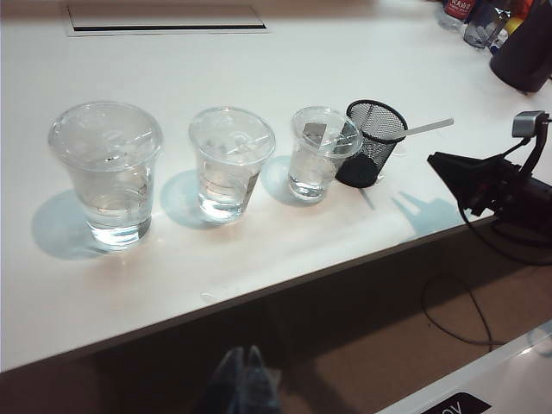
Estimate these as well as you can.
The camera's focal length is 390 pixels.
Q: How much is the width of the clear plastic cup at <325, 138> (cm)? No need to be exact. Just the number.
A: 7
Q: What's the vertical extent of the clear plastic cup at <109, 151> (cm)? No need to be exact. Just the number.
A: 15
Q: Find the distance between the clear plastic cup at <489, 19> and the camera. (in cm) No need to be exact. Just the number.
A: 100
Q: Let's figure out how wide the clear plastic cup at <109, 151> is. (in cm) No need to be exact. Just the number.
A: 9
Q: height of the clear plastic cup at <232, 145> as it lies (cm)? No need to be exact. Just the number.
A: 13
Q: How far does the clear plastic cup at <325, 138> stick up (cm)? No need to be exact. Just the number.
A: 12
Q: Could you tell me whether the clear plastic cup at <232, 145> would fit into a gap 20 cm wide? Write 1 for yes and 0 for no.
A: 1
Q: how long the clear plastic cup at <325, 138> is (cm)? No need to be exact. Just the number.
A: 12
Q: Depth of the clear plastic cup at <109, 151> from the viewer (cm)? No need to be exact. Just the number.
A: 35
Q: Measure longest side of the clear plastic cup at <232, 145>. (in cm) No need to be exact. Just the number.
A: 13
